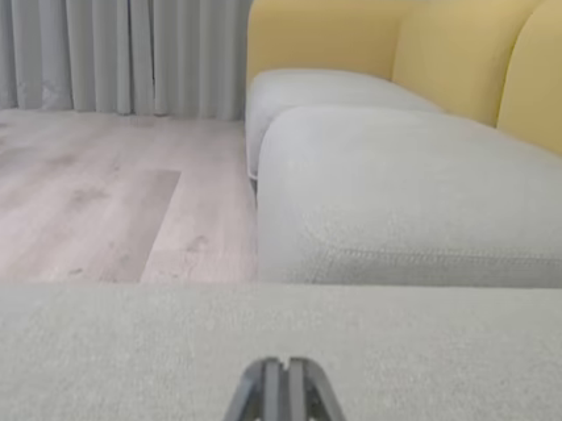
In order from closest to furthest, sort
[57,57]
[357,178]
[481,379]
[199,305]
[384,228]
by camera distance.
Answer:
[481,379] < [199,305] < [384,228] < [357,178] < [57,57]

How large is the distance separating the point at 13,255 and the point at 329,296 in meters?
1.250

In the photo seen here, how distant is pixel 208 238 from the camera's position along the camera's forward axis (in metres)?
1.699

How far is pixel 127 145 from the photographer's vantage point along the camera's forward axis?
9.411 ft

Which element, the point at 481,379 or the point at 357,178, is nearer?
the point at 481,379

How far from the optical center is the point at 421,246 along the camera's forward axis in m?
0.700

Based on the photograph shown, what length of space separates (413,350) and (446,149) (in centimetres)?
79.9

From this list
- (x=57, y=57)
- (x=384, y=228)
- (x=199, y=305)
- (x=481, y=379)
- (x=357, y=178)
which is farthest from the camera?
(x=57, y=57)

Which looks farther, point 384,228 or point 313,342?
point 384,228

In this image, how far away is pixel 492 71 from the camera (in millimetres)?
1766

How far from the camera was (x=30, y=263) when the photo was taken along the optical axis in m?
1.461

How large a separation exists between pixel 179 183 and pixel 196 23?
1659mm

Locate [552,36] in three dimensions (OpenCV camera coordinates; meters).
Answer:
(0.587, -0.373, 1.474)

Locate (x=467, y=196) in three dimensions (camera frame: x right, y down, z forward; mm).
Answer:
(231, -16, 815)

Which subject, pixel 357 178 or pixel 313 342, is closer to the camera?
pixel 313 342

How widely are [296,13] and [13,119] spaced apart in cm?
150.2

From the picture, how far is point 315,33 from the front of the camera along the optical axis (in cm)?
298.8

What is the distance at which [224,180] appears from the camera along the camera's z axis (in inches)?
92.39

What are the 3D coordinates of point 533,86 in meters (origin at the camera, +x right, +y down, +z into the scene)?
(0.572, -0.277, 1.525)

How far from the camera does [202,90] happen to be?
3.746 metres

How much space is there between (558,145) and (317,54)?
1761mm

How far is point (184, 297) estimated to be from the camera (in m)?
0.435

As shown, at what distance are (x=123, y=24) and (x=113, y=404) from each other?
11.796 feet
